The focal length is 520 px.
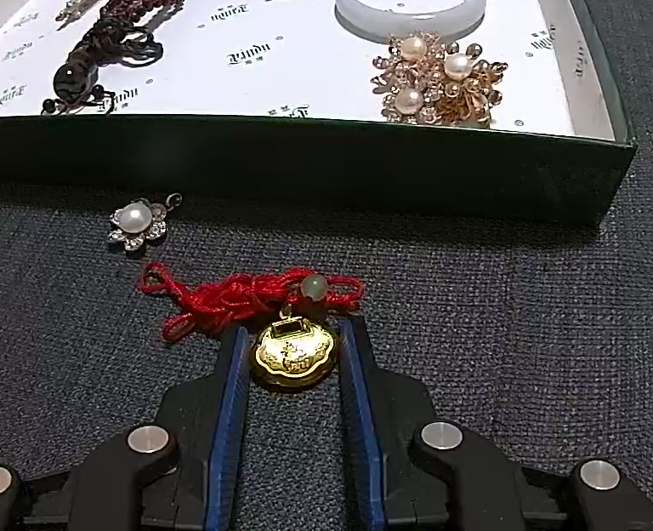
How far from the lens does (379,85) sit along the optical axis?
184mm

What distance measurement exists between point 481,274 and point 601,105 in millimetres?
65

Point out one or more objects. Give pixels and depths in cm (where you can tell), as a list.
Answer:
- gold lock pendant (295, 355): 12.6 cm
- green tray (238, 159): 14.3 cm
- red cord (247, 299)
- pearl flower pendant (140, 223): 15.2 cm
- white bangle (410, 8)

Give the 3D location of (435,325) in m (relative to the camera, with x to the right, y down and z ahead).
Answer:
(0.028, 0.016, 0.131)

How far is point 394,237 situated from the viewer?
0.15m

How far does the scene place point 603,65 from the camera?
0.14 metres

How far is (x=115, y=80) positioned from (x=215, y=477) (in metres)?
0.19

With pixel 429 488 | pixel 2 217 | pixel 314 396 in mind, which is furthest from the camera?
pixel 2 217

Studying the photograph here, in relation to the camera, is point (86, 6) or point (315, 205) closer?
point (315, 205)

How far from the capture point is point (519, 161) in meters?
0.12

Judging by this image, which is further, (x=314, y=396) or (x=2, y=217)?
(x=2, y=217)

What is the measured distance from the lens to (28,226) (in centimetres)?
16.5

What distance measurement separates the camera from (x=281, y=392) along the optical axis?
12.6 centimetres

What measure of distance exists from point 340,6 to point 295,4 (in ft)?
0.09

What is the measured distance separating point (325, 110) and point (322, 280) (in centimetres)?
7.5

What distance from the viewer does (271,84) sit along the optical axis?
0.19 m

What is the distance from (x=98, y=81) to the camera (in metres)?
0.21

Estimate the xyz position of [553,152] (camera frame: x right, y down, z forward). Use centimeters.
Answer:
(5.7, -2.7, 11.9)
